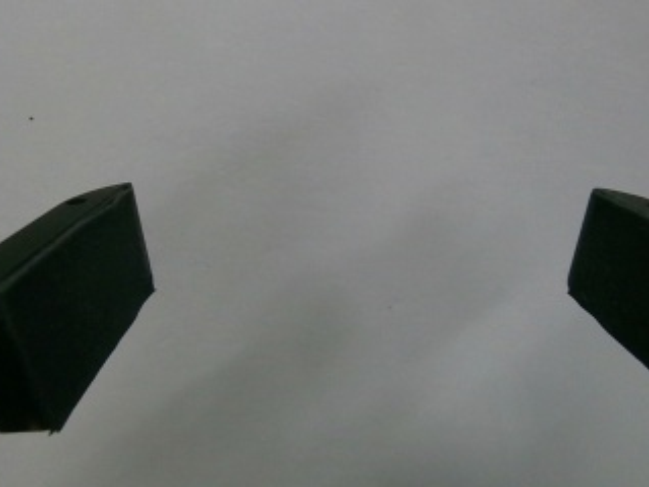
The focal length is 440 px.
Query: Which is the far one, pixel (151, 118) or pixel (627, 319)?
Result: pixel (151, 118)
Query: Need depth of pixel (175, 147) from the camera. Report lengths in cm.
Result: 17.8 centimetres
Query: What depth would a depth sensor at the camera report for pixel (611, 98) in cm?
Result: 18.6 centimetres
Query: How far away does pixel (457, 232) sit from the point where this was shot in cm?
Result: 16.2 centimetres
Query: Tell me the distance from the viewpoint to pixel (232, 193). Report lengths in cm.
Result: 16.9 centimetres
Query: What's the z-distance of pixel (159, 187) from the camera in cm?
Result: 17.1 centimetres
